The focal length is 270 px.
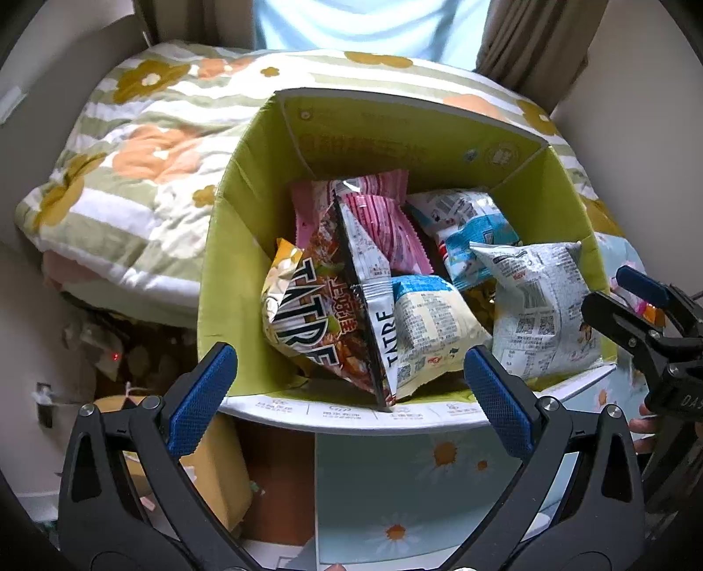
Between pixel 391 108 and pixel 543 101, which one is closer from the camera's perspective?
pixel 391 108

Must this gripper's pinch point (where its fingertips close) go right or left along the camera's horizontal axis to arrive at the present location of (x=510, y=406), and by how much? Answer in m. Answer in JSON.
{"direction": "right", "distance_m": 0.050}

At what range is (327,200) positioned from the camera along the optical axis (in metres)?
0.23

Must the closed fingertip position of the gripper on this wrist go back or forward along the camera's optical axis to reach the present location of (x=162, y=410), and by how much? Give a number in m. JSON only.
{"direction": "back", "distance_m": 0.074}

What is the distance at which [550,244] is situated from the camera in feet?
0.53

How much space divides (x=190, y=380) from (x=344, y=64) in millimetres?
1026

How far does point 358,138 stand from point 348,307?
18.0 cm

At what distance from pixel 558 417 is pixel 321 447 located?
0.21 meters

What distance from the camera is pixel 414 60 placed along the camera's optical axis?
82.0cm

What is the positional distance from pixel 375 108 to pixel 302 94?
6.7 centimetres

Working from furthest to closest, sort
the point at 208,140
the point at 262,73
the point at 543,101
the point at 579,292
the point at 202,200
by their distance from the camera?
the point at 543,101 → the point at 262,73 → the point at 208,140 → the point at 202,200 → the point at 579,292

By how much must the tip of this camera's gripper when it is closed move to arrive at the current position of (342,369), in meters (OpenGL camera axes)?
(-0.004, -0.021, -0.015)

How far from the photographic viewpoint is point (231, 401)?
11.6cm

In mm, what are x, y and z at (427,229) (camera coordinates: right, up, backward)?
(76, 40, -260)

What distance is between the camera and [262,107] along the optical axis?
0.616ft

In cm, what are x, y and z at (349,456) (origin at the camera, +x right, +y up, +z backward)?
(-0.1, -16.8, -20.1)

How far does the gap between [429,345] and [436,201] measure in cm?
14.9

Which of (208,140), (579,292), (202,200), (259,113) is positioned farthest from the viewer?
(208,140)

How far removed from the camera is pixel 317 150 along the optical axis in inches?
10.35

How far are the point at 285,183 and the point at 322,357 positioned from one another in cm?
18.0

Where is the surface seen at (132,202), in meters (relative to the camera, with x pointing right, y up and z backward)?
(-0.458, 0.141, -0.418)

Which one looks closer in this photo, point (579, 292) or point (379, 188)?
point (579, 292)

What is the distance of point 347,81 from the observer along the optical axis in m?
0.72

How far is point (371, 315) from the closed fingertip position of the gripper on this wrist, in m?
0.02

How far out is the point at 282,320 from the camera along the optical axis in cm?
15.3

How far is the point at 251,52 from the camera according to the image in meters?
0.84
